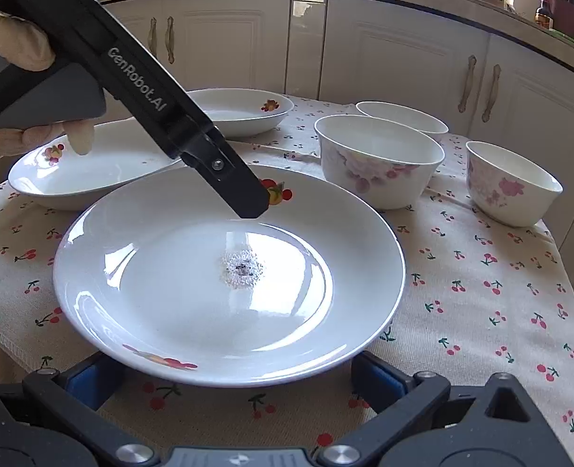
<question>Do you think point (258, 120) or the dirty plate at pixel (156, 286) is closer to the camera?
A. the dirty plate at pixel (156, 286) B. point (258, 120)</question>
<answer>A.</answer>
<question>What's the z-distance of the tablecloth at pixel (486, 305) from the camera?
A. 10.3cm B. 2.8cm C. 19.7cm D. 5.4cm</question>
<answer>C.</answer>
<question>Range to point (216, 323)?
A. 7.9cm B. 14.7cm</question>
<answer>B.</answer>
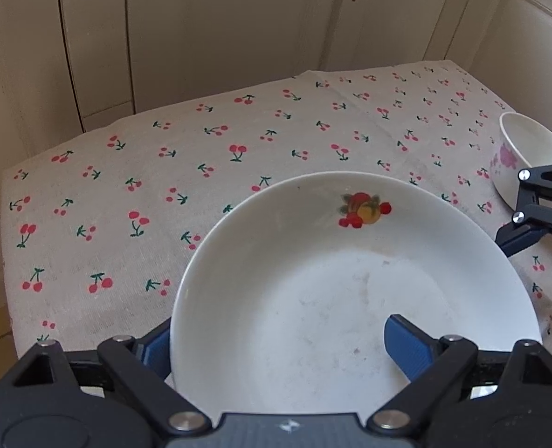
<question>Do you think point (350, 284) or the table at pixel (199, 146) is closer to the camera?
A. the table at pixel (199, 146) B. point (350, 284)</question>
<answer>B.</answer>
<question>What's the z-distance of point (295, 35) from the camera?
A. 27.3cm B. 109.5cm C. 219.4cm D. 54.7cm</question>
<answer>D.</answer>
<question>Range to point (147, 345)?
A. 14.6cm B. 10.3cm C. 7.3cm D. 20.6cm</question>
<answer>B.</answer>
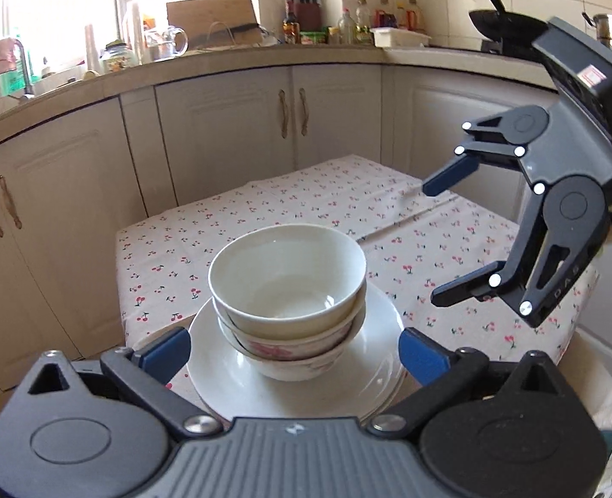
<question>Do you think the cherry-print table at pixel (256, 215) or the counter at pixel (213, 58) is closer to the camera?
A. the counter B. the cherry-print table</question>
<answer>B.</answer>
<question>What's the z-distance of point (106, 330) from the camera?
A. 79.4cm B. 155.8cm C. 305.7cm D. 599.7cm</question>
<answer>A.</answer>
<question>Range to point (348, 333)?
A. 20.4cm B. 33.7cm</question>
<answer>A.</answer>
